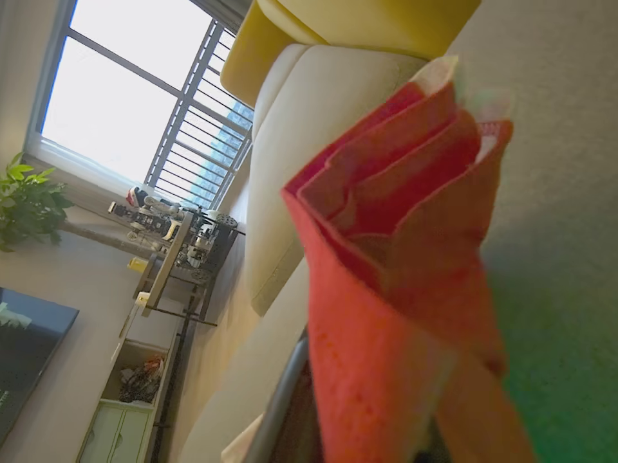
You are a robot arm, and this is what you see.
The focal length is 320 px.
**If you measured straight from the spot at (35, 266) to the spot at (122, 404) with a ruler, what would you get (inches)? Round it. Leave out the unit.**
66

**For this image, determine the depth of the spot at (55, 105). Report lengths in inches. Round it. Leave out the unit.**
143

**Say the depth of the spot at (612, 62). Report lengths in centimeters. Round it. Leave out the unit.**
13

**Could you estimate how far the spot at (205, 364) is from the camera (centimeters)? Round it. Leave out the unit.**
212

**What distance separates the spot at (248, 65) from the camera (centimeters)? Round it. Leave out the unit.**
257

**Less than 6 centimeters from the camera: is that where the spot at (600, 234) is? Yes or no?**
no

